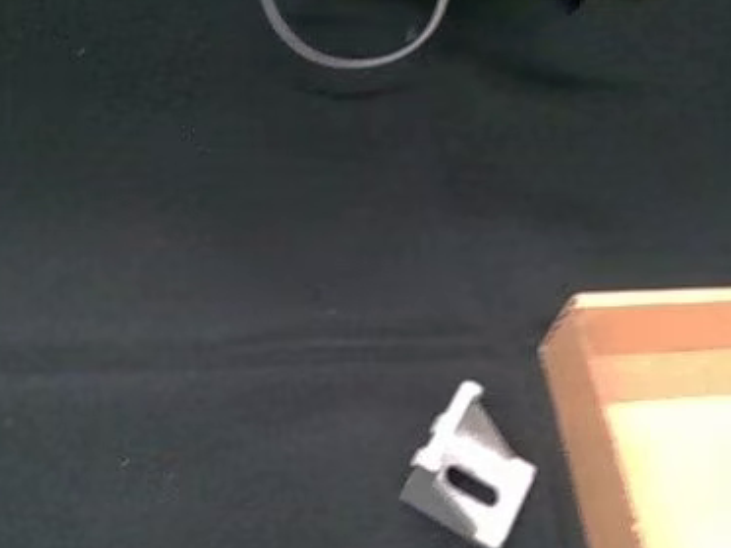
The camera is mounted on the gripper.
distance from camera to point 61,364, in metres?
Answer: 0.284
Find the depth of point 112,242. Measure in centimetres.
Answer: 31.6
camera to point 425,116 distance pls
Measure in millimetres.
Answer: 382
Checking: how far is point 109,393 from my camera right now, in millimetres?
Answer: 280
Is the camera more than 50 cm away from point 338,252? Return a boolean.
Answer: False
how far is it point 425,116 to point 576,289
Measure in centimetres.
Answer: 11.2
